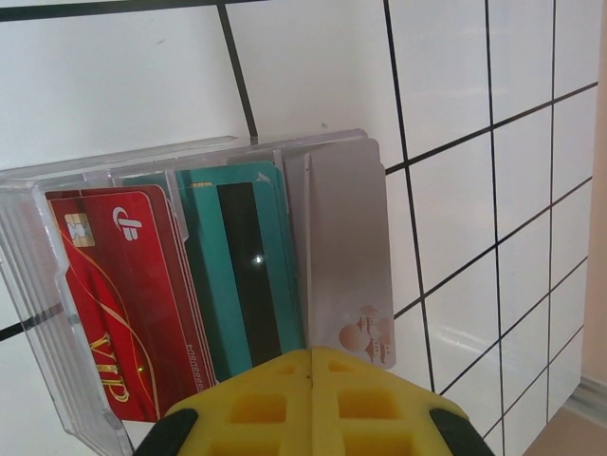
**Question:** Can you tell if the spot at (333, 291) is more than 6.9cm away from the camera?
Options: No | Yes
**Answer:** Yes

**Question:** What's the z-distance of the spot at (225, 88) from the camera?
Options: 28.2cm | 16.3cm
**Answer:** 16.3cm

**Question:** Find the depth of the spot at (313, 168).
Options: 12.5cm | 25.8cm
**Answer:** 12.5cm

